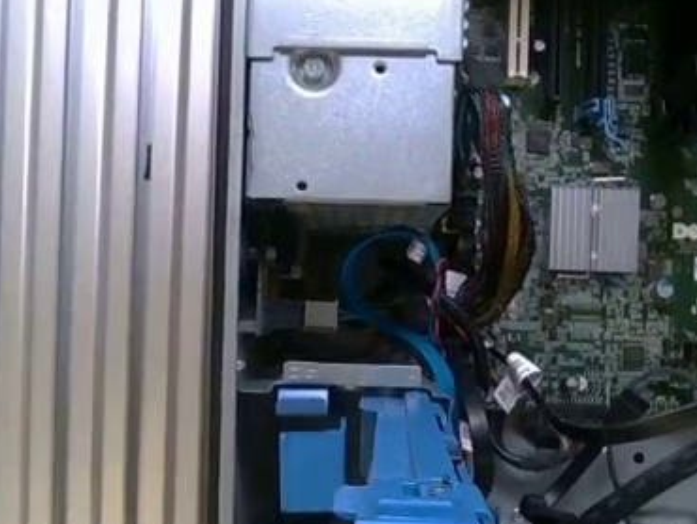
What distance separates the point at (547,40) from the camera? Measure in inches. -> About 14.7 in.
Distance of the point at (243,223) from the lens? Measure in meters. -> About 0.237 m.
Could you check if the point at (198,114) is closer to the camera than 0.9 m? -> Yes.
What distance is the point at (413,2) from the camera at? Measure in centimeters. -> About 23.1 cm.
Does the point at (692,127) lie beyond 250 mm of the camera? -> Yes.
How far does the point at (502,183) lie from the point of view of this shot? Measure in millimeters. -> About 297 mm.
